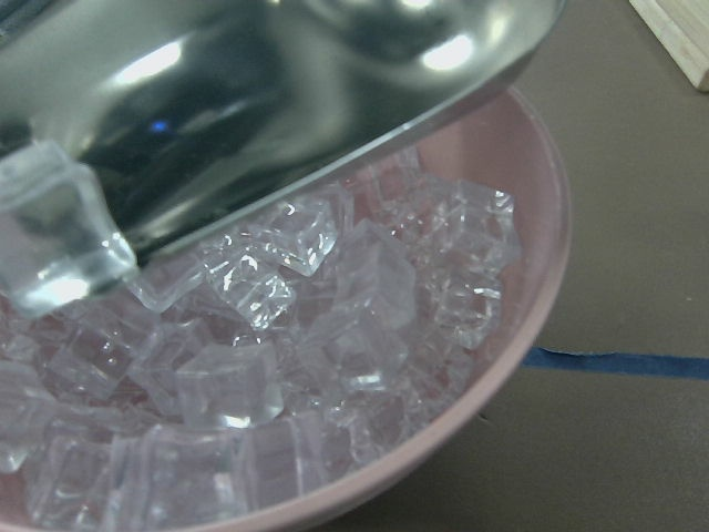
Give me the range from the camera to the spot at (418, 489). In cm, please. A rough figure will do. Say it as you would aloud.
Eighteen centimetres
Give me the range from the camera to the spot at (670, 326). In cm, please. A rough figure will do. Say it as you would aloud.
Twenty-two centimetres
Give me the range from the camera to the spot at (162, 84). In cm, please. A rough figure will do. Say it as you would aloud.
Thirteen centimetres
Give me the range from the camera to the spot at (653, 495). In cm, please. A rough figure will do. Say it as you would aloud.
Eighteen centimetres
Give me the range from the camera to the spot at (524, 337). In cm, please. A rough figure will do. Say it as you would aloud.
Eleven centimetres
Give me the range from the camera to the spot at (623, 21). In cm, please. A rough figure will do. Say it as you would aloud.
Forty centimetres
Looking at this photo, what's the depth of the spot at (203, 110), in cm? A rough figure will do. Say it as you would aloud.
Twelve centimetres
